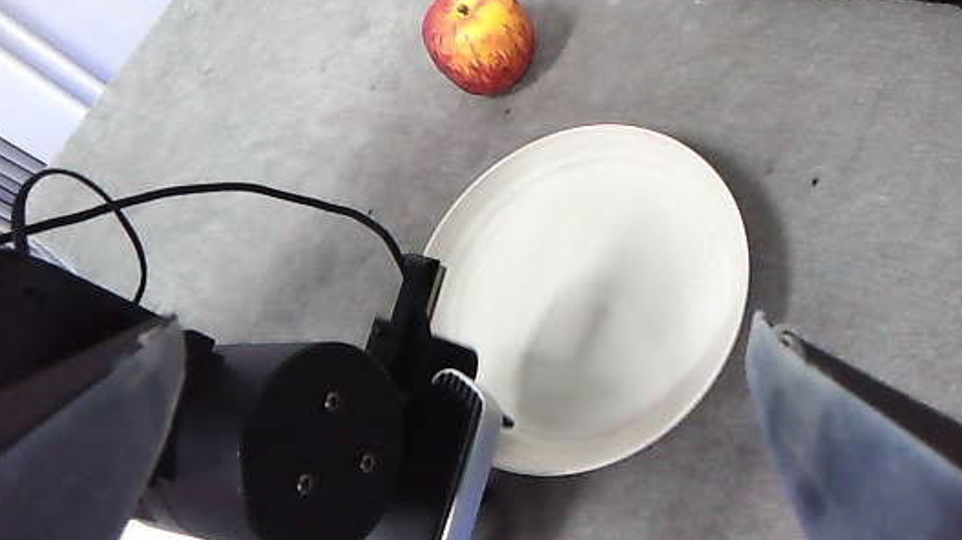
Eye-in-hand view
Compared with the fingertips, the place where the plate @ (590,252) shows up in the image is higher.
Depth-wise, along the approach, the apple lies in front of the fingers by 41.2 cm.
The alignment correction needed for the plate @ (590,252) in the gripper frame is 6.0 cm to the right and 13.6 cm down.
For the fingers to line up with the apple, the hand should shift 0.4 cm to the left.
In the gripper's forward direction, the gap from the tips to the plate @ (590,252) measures 30.4 cm.
